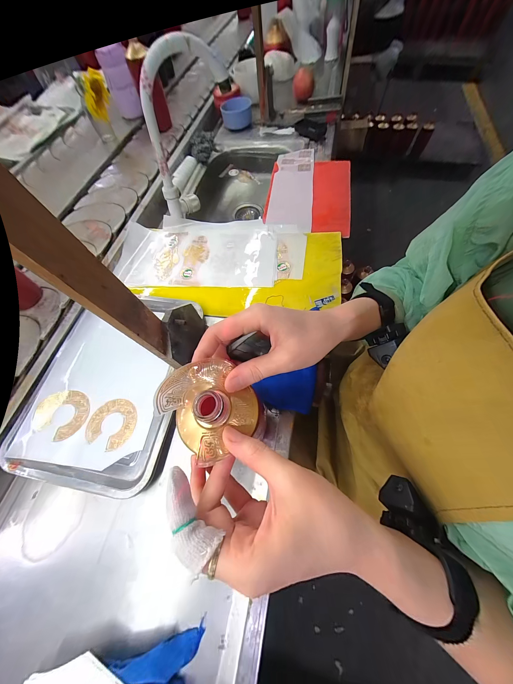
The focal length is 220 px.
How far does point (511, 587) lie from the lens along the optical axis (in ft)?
0.47

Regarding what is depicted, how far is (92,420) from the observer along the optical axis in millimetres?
379

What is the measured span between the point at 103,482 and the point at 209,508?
0.27m

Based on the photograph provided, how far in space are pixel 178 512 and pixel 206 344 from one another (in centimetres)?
12.0

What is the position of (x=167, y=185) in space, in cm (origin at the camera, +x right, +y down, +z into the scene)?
(-20.4, -35.9, 49.6)

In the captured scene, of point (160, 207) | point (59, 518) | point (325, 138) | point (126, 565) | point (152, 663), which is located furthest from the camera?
point (325, 138)

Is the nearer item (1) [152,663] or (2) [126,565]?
(1) [152,663]

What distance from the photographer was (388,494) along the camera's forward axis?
0.23m

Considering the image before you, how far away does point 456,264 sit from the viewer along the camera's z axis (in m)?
0.22

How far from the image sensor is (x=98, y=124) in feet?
2.22

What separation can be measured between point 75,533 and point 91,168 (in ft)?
3.38

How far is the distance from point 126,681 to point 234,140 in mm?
1221

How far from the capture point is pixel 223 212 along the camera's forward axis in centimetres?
68.2

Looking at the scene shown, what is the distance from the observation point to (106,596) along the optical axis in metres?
0.28

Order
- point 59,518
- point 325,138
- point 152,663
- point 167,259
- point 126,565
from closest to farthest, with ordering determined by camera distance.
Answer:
point 152,663, point 126,565, point 59,518, point 167,259, point 325,138

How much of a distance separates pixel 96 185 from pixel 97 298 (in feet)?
2.28

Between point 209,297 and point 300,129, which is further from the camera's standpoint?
point 300,129

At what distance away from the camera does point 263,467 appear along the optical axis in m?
0.16

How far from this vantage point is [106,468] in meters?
0.34

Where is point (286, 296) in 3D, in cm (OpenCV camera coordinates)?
(6.1, -9.3, 44.4)

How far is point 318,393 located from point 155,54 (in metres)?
0.75

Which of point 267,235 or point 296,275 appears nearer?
point 296,275

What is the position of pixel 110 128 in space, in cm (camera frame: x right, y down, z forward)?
(-46.8, -68.3, 69.4)
